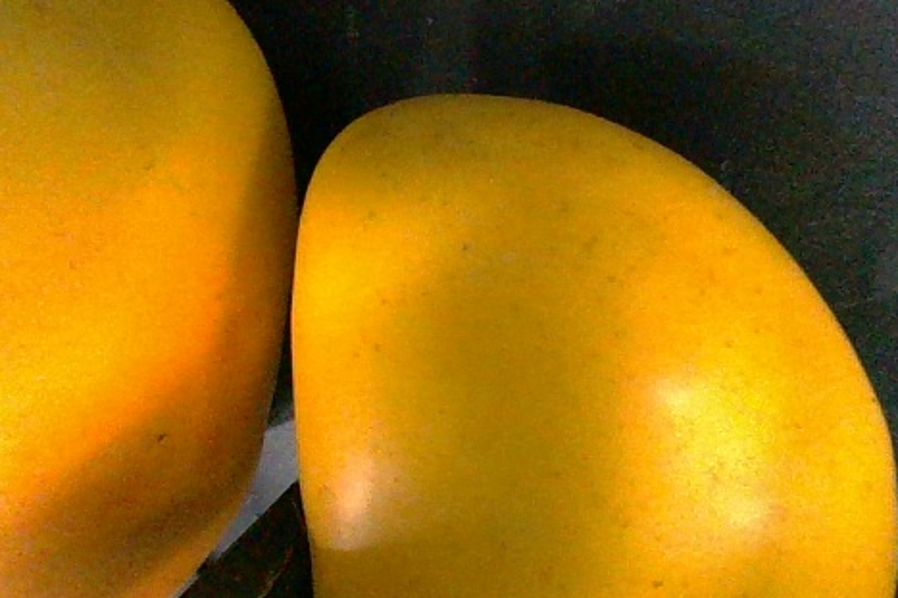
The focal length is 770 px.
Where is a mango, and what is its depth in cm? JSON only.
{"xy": [589, 447], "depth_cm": 6.3}
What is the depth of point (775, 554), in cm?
6.5
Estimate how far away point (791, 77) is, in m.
0.088
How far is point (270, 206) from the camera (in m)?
0.081
